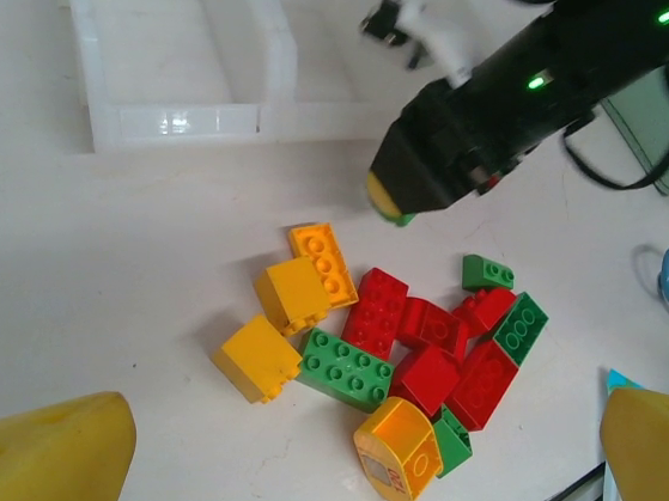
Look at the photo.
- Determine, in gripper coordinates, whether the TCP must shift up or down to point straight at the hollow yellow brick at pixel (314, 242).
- Down.
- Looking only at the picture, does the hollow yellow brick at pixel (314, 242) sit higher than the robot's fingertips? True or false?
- True.
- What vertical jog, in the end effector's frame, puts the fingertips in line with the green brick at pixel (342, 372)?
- 13 cm down.
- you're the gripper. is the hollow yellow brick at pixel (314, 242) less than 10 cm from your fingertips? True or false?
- False.
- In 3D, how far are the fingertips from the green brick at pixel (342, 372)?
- 21 cm.
